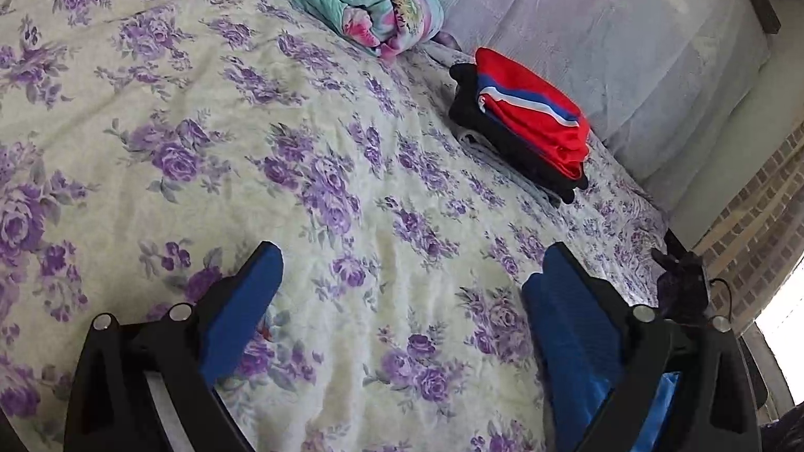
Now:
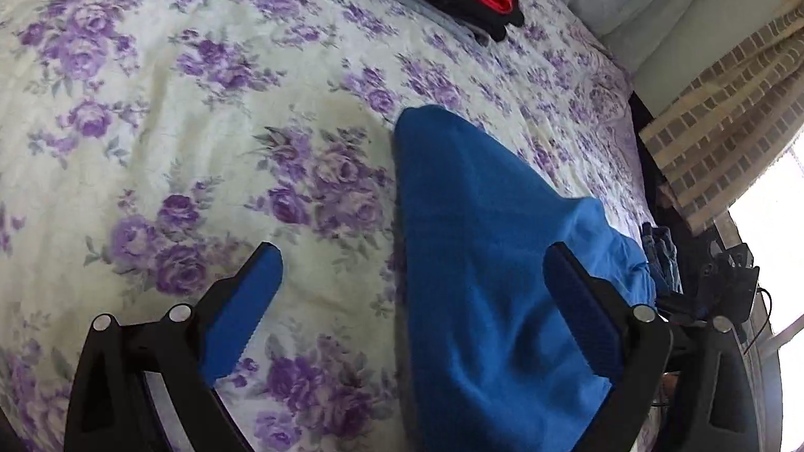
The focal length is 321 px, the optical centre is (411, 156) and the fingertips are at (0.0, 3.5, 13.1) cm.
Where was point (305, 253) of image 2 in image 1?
[497, 371]
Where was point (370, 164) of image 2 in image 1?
[518, 313]
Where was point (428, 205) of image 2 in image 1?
[563, 339]
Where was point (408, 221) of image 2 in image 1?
[547, 350]
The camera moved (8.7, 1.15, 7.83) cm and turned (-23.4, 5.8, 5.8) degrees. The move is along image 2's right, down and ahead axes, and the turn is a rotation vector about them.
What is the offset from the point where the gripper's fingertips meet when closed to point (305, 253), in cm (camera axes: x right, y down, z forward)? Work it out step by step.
In image 1: (497, 371)
Lens distortion: too large to triangulate
Depth: about 12.3 cm
Right of the camera: about -4.4 cm
Down from the camera: about 4.0 cm
Offset = (right, down, depth) - fingertips = (-4.4, 4.0, 12.3) - (0.0, 3.5, 13.1) = (-4.4, 0.5, -0.8) cm
Between the fingers? maybe
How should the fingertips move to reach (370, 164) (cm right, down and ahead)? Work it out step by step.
In image 1: (518, 313)
Lens distortion: too large to triangulate
Depth: about 17.5 cm
Right of the camera = (x - centre x) * depth / focal length = (370 - 411) * 17.5 / 321 = -2.2 cm
Down from the camera = (y - centre y) * depth / focal length = (164 - 156) * 17.5 / 321 = 0.4 cm
Offset = (right, down, depth) - fingertips = (-2.2, 0.4, 17.5) - (0.0, 3.5, 13.1) = (-2.2, -3.1, 4.4) cm
Between the fingers? no
